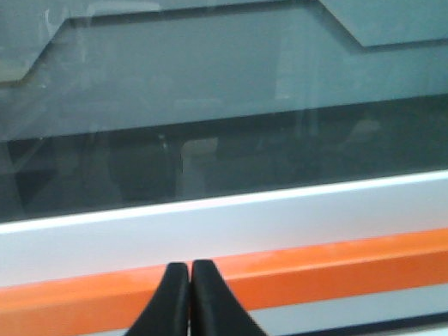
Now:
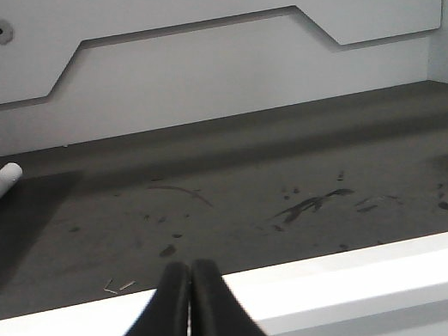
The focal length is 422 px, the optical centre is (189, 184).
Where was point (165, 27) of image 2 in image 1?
[164, 10]
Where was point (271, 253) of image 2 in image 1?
hidden
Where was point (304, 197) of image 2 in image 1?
hidden
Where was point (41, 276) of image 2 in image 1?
out of view
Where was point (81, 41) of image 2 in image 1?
[66, 19]
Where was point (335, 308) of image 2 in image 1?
out of view
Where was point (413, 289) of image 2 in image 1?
out of view
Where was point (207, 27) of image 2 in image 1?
[213, 13]
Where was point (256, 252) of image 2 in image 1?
hidden
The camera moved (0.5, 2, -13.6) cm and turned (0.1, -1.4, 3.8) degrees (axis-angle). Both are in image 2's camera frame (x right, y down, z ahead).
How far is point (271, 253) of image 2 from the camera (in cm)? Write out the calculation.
In image 1: hidden, so can't triangulate
Depth by eye ~ 46.7 cm
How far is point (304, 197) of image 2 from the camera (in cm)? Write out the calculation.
In image 1: hidden, so can't triangulate
Depth by eye ~ 58.4 cm
